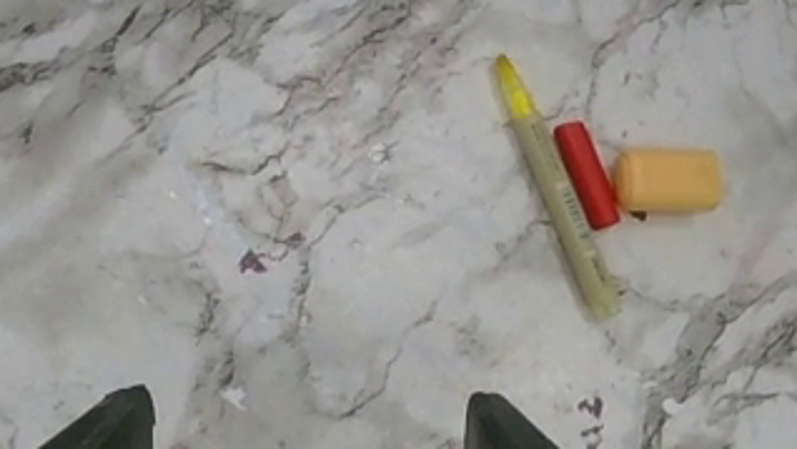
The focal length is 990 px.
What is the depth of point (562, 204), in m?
0.365
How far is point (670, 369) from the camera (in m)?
0.375
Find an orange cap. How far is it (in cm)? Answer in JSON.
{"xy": [670, 179], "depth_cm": 36.6}
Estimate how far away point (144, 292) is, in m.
0.327
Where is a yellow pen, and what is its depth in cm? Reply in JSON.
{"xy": [555, 184], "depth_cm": 36.6}
